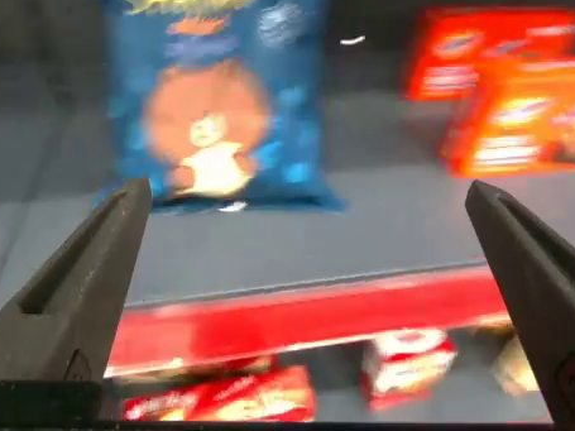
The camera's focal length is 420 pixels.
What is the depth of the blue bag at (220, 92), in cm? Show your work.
Actual span ≈ 14.6 cm
Edge pixels: (110, 96), (315, 90)
Apparent span = sqrt((315 - 110)^2 + (96 - 90)^2) = 205 px
Depth = focal length * actual span / apparent span = 420 * 14.6 / 205 = 29.9 cm
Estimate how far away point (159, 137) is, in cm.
28.9
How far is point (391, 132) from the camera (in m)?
0.42
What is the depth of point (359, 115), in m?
0.45
